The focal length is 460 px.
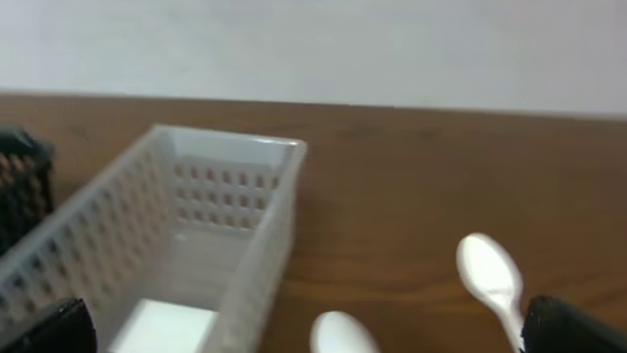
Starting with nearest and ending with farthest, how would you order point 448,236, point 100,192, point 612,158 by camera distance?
1. point 100,192
2. point 448,236
3. point 612,158

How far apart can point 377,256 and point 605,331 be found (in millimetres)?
291

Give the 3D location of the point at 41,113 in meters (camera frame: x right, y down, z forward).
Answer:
(-0.356, -0.082, 0.583)

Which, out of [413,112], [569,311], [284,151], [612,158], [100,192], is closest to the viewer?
[569,311]

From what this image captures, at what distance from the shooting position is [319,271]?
1.150ft

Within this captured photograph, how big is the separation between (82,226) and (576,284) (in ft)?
1.134

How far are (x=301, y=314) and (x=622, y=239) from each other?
280mm

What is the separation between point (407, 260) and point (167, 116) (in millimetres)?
368

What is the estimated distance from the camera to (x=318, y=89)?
60.6cm

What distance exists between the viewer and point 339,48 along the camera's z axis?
57.6 centimetres

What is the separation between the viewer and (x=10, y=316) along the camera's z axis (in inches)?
8.76

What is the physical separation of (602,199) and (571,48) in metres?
0.217

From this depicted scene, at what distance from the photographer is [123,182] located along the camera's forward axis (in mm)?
306

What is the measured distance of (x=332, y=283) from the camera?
0.341 metres

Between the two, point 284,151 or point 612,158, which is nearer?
point 284,151

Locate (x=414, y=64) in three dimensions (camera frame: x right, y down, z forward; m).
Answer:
(0.127, -0.142, 0.580)

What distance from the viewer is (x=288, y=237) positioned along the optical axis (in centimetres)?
35.7

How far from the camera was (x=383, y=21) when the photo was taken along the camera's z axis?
21.88 inches

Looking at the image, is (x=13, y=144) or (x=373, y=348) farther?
(x=13, y=144)

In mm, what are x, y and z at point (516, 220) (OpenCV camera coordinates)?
(179, 39, 410)

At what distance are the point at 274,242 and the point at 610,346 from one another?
23.7 centimetres

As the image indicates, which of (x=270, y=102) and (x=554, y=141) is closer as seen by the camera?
(x=554, y=141)

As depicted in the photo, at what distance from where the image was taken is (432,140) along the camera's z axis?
1.759 feet
